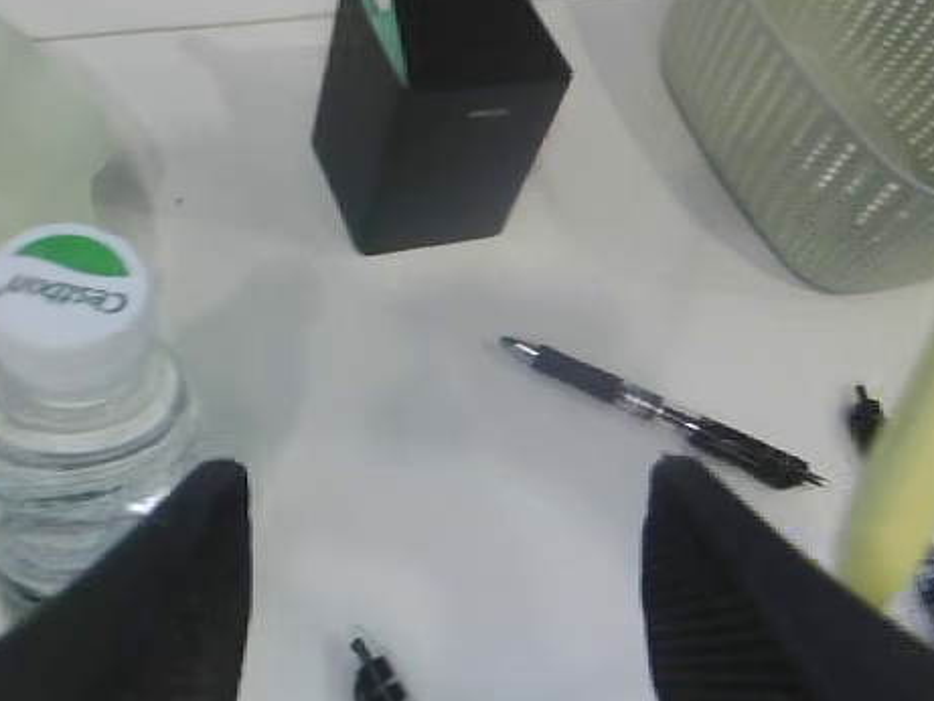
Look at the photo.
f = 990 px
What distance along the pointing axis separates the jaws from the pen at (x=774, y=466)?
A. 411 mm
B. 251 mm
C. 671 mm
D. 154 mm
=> B.
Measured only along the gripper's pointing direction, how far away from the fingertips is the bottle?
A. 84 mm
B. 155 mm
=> A.
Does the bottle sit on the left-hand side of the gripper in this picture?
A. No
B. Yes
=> B.
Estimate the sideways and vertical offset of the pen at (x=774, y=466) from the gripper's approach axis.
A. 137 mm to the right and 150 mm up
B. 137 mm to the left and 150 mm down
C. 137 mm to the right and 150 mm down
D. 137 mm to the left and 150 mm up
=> C.
